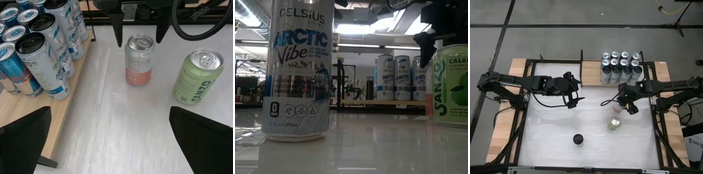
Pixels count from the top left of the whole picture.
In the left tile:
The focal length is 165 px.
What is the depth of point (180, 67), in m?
0.436
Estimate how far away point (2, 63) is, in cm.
30.4
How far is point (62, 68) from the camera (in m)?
0.377
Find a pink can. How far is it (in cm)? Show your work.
Location: (139, 60)
Opposite edges: (125, 59), (150, 59)
Apparent size = 150 - 125 = 25 px
Real size ≈ 5.4 cm
Depth = focal length · real size / apparent size = 165 · 5.4 / 25 = 35.6 cm
